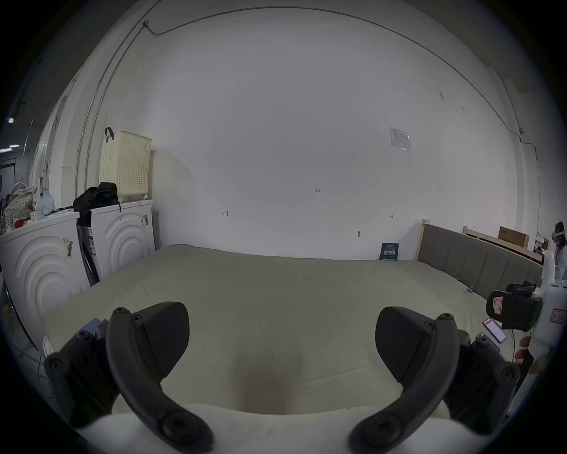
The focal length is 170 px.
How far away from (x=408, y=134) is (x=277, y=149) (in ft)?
3.620

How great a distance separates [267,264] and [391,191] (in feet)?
3.409

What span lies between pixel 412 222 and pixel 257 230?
125.4 centimetres

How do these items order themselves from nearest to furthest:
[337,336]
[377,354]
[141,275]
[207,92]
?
[377,354], [337,336], [141,275], [207,92]

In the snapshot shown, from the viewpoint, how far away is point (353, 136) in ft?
3.340

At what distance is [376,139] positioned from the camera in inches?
39.99

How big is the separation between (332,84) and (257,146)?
0.765 metres

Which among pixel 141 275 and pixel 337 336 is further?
pixel 141 275

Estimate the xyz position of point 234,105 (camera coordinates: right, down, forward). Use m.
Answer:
(-0.355, -0.885, 0.969)

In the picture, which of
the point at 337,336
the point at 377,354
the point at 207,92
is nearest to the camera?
the point at 377,354

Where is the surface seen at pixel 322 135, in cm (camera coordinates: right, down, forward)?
(26.5, -63.3, 102.0)

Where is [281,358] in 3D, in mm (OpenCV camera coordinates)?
(-7, 337, 348)

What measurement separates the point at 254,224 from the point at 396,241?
1.116 meters

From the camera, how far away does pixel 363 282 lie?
2.568 feet

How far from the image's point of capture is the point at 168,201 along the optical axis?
1106 mm

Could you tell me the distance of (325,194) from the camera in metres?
1.097

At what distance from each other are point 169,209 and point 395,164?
5.887ft

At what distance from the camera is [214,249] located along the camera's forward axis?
112.2cm

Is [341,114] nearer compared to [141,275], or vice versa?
[141,275]

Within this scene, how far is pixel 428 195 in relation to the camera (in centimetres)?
108.0

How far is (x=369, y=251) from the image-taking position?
1171 mm

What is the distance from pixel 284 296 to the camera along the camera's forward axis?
0.649 metres
